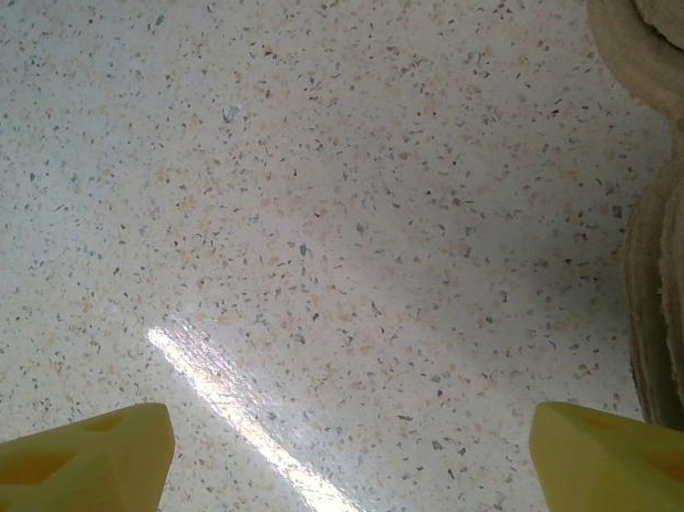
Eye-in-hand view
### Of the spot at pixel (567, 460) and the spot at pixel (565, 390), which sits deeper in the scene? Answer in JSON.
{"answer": "spot at pixel (565, 390)"}

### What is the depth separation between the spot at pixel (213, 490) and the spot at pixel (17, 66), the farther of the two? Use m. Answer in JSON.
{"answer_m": 0.039}

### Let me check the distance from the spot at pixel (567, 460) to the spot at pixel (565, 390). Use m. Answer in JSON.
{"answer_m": 0.094}

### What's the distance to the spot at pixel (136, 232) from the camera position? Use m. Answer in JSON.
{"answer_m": 0.209}

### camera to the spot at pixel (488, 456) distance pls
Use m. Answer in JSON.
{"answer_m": 0.167}

